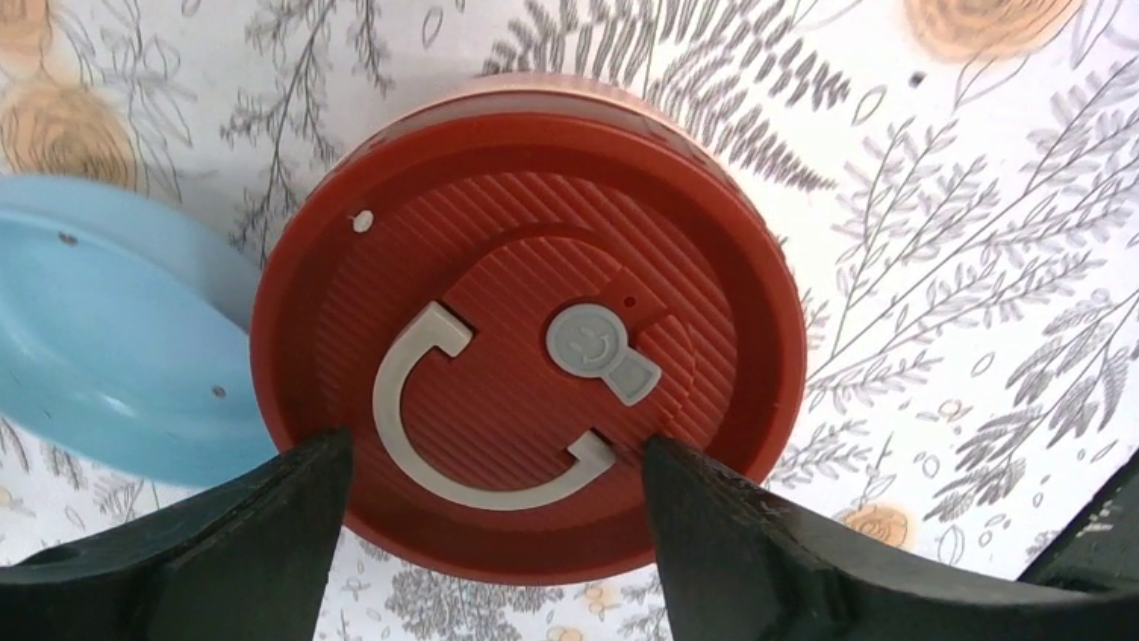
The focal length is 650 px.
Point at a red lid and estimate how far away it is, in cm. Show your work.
Position in the image: (527, 296)
Edge pixels: (356, 463), (733, 185)
Span in pixels = sqrt((733 - 356)**2 + (463 - 185)**2) = 468 px
Physical span ~ 10.1 cm
Distance from the camera = focal length * physical span / span in pixels = 650 * 10.1 / 468 = 14.0 cm
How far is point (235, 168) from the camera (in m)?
0.180
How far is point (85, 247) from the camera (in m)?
0.194
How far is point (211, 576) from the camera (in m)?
0.083
